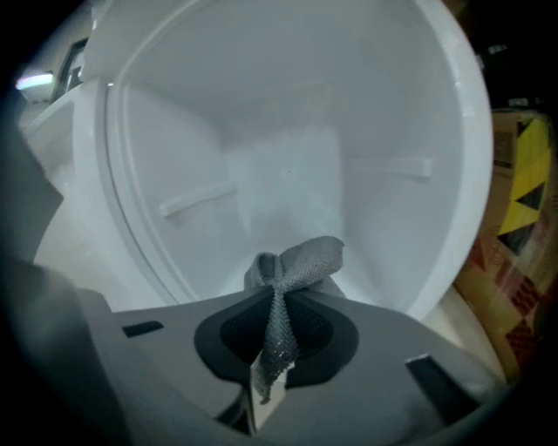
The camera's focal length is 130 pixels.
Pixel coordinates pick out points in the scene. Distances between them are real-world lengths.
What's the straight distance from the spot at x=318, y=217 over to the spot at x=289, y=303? 15.9 centimeters
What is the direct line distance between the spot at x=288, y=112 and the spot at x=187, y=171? 16.0 centimeters
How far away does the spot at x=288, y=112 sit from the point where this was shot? 16.0 centimeters
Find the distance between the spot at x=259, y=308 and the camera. 7.3 centimeters
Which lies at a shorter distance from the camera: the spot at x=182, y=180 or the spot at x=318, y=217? the spot at x=182, y=180
